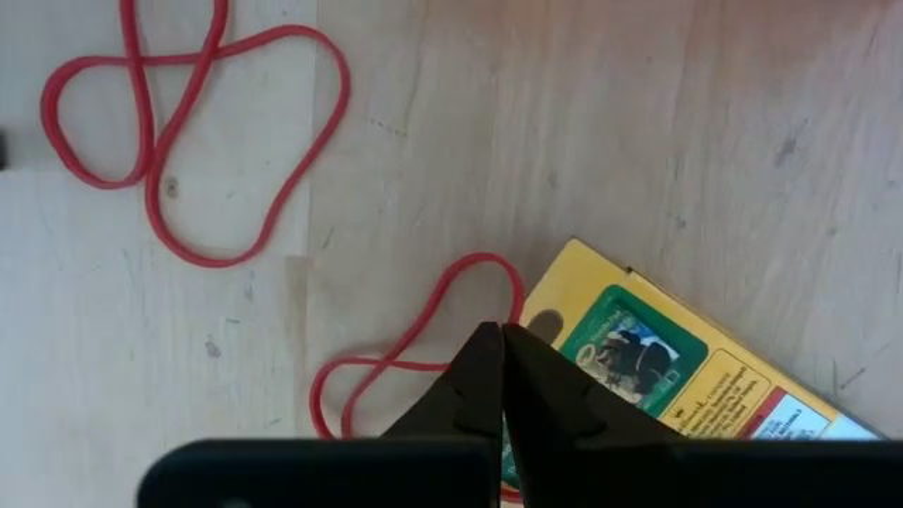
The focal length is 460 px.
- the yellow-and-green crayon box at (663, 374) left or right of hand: right
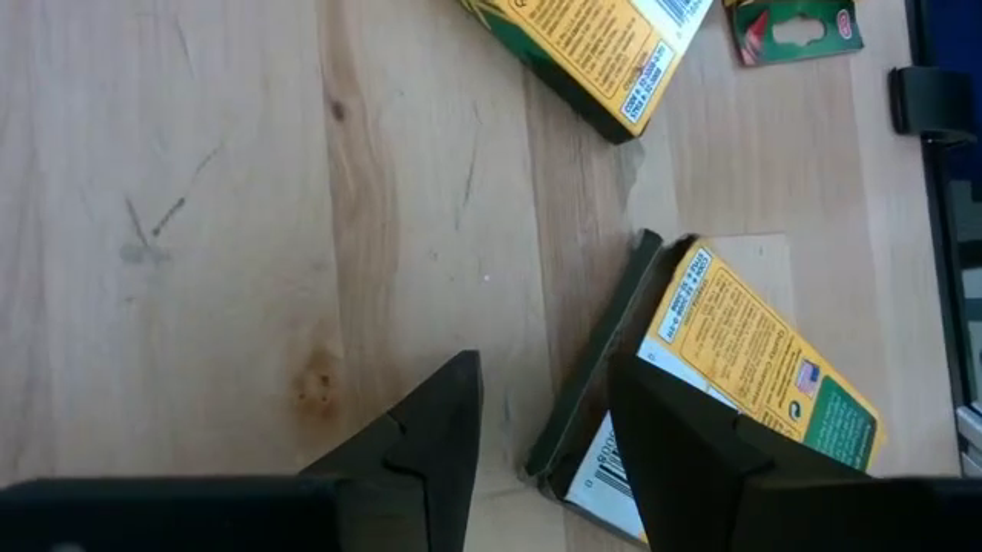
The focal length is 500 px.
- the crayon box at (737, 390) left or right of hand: right
